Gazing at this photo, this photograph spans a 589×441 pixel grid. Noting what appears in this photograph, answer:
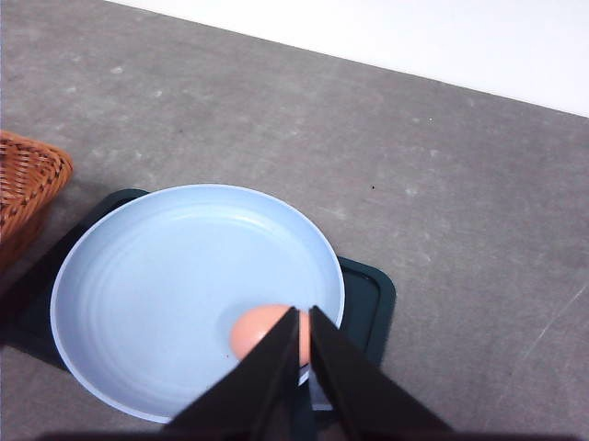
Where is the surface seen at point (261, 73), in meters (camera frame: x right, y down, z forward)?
(-0.058, -0.207, 0.592)

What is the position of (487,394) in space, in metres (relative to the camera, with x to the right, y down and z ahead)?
(0.130, 0.123, 0.294)

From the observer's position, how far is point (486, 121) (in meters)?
0.562

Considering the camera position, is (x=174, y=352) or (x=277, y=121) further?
(x=277, y=121)

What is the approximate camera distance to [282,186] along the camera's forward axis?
426 millimetres

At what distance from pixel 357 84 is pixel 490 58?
0.189m

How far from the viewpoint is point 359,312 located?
1.066 feet

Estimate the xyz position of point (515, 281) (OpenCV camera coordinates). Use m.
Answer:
(0.189, 0.055, 0.370)

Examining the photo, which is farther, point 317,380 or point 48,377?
point 48,377

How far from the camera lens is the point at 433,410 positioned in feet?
0.927

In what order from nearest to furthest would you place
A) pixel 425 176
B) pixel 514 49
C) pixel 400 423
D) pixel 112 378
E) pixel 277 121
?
pixel 400 423 → pixel 112 378 → pixel 425 176 → pixel 277 121 → pixel 514 49

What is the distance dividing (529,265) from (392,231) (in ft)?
0.418

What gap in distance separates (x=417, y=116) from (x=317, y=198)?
0.734 feet

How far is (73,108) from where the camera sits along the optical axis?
1.584ft

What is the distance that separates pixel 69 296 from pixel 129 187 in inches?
5.68

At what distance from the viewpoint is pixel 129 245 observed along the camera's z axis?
0.331 metres

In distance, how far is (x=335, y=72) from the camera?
621mm

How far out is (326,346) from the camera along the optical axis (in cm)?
9.6

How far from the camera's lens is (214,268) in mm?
334

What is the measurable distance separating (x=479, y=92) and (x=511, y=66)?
0.052 metres

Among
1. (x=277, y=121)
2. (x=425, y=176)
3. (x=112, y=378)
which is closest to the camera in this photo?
(x=112, y=378)

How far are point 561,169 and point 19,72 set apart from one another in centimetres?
68.1
